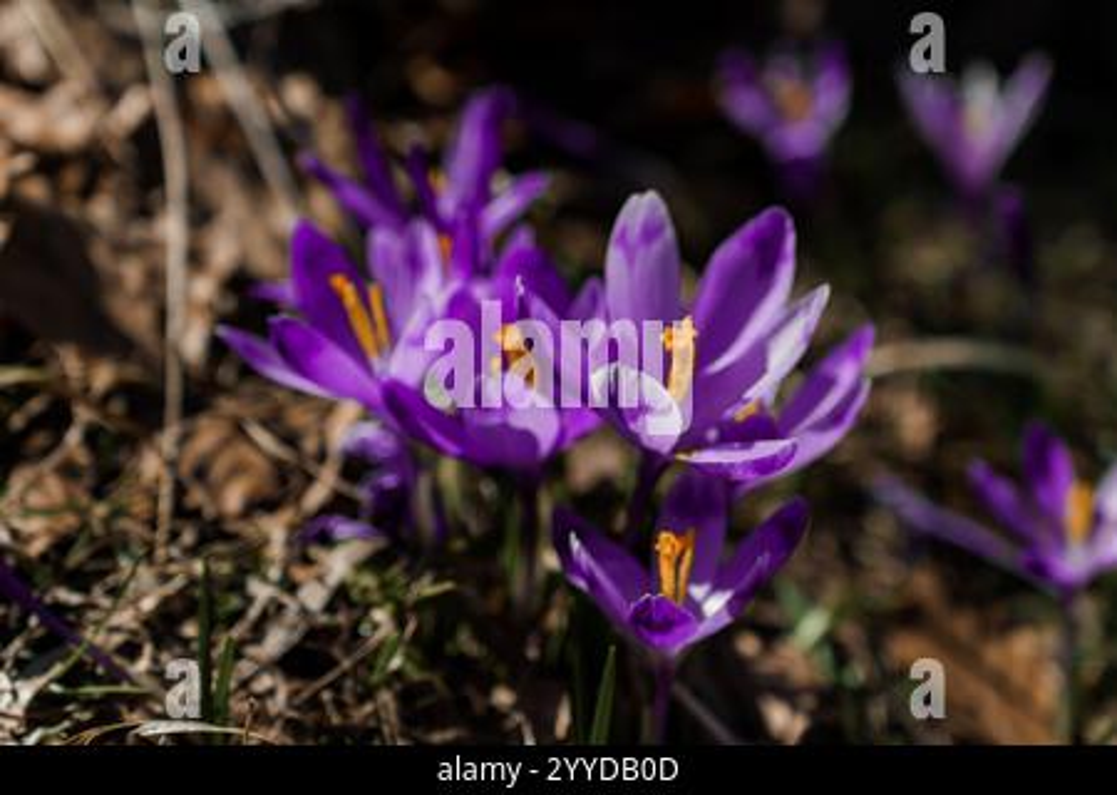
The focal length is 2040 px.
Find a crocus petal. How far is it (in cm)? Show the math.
Location: (745, 284)
Endpoints: (703, 361), (783, 209)
Size in the image = sqrt((783 - 703)^2 + (361 - 209)^2) = 172 px
Physical size ≈ 3.2 cm
Distance from the camera = focal length * physical size / size in the image = 2040 * 3.2 / 172 = 38.0 cm
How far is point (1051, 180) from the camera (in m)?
0.75
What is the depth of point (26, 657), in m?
0.39
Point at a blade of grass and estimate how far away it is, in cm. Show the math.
Location: (207, 644)
Endpoints: (204, 560), (207, 721)
Size in the image = sqrt((207 - 204)^2 + (721 - 560)^2) = 161 px
Physical size ≈ 3.0 cm
Distance from the camera = focal length * physical size / size in the image = 2040 * 3.0 / 161 = 38.0 cm
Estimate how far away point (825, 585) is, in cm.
53.0
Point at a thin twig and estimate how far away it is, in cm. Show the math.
Location: (951, 356)
Endpoints: (872, 356), (1033, 358)
Size in the image = sqrt((1033 - 872)^2 + (358 - 356)^2) = 161 px
Physical size ≈ 4.5 cm
Distance from the camera = focal length * physical size / size in the image = 2040 * 4.5 / 161 = 57.0 cm
